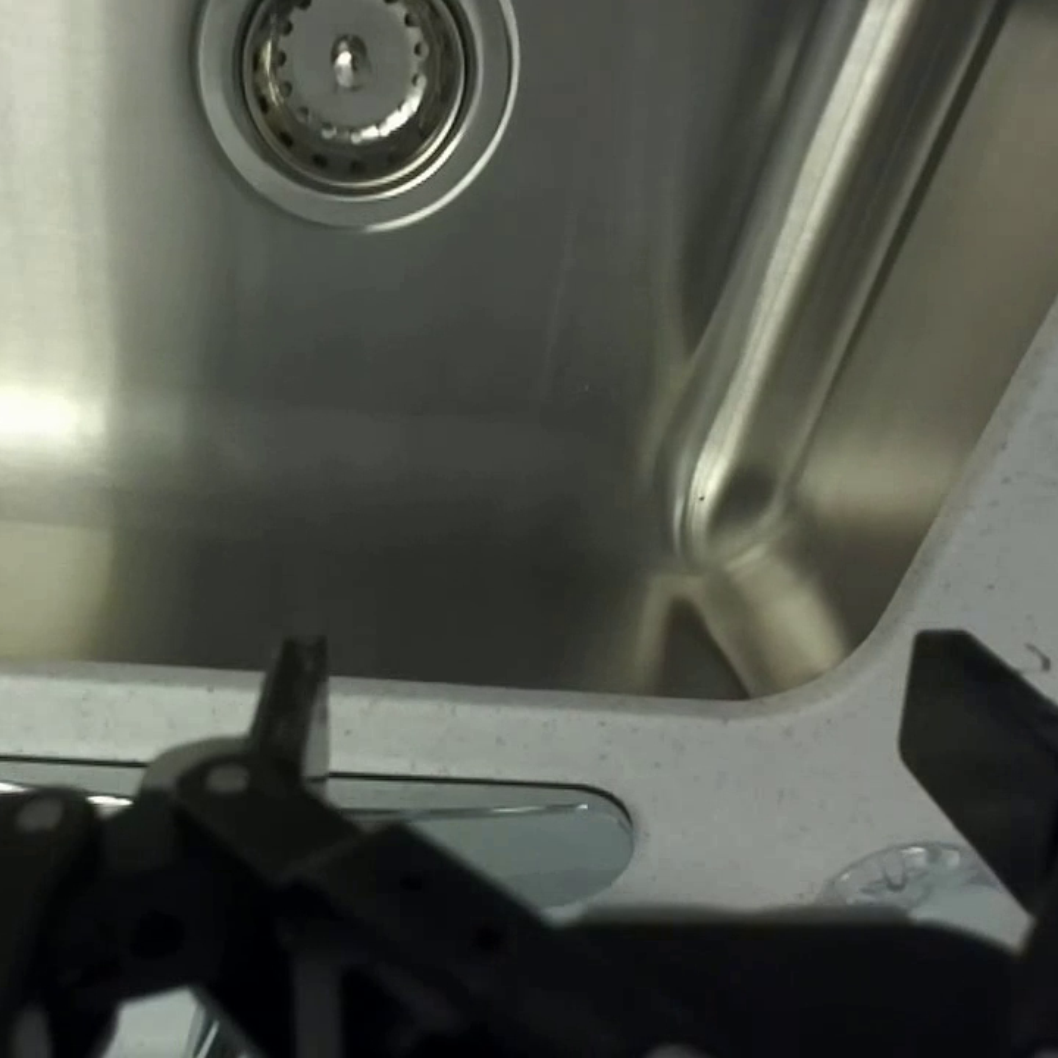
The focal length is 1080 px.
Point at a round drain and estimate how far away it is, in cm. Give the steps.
Location: (357, 85)
Endpoints: (206, 113), (507, 113)
Span in the image = 507 - 206 = 301 px
True span ≈ 11.3 cm
Depth = focal length * true span / span in the image = 1080 * 11.3 / 301 = 40.5 cm
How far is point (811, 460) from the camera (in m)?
0.44
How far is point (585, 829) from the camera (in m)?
0.39
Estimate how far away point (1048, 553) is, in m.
0.35
